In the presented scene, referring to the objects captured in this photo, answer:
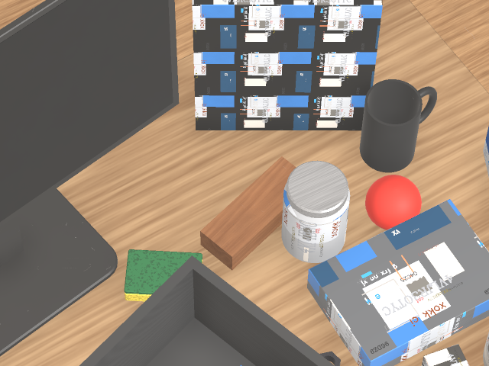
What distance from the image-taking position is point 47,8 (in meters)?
1.751

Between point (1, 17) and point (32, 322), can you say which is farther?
point (1, 17)

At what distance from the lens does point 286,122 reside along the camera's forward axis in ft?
7.123

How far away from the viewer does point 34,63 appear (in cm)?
180.3

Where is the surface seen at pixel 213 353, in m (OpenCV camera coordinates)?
(-0.035, 0.196, 2.022)

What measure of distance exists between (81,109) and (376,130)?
1.214 ft

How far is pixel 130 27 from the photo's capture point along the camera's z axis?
1882mm

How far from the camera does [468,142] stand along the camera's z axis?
85.82 inches

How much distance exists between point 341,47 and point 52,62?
0.379 meters

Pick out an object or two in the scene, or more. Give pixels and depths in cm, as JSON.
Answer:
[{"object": "ball", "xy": [392, 200], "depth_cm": 206.1}, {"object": "block", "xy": [248, 216], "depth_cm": 208.3}]

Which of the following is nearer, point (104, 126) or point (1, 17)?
point (104, 126)

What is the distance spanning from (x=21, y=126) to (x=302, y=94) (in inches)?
15.62

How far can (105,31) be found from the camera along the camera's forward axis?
185.5cm

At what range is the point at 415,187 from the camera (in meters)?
2.081

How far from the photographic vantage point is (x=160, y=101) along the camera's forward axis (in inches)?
80.37

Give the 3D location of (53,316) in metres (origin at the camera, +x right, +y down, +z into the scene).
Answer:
(-0.221, 0.155, 2.042)

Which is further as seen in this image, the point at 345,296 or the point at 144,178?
the point at 144,178

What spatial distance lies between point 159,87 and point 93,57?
0.518 feet
